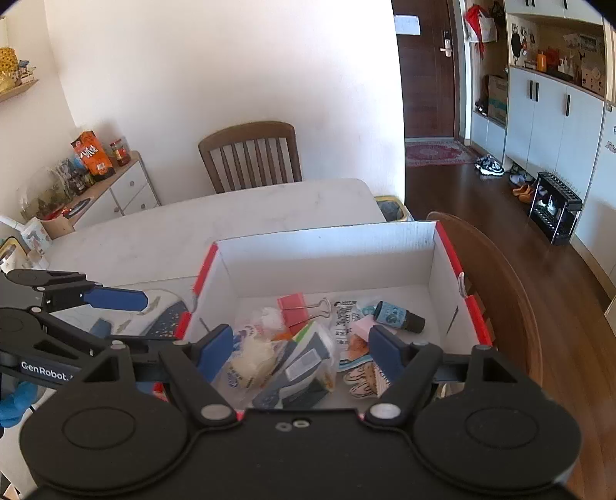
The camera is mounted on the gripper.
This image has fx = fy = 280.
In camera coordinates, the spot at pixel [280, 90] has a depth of 105.9 cm.
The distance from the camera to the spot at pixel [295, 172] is 118.6 cm.
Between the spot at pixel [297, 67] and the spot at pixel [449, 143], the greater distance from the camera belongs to the spot at pixel [449, 143].
